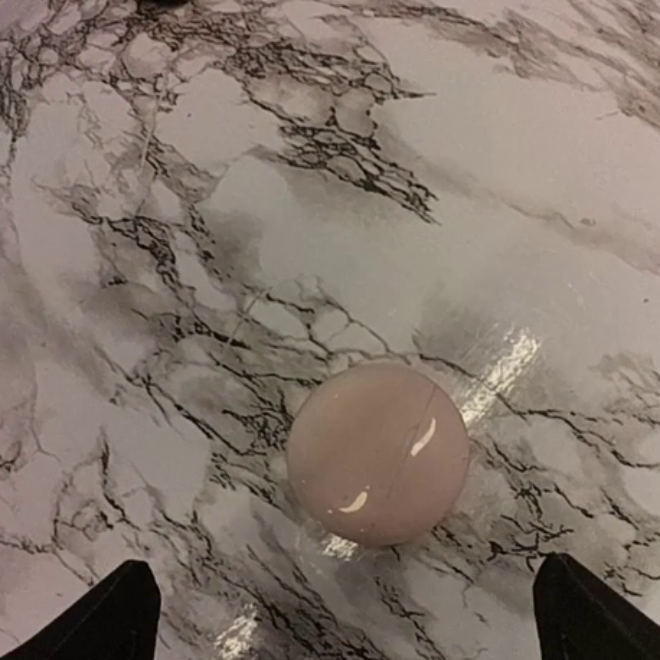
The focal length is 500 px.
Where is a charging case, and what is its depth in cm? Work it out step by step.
Location: (378, 454)
Edges: (314, 518), (443, 389)
Span in the image = √((443 - 314)² + (518 - 389)²) = 182 px
Physical span ≈ 4.9 cm
Distance from the camera = focal length · physical span / span in the image = 500 · 4.9 / 182 = 13.5 cm
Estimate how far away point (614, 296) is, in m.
0.148
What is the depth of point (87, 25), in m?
0.219
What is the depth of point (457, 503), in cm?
13.7
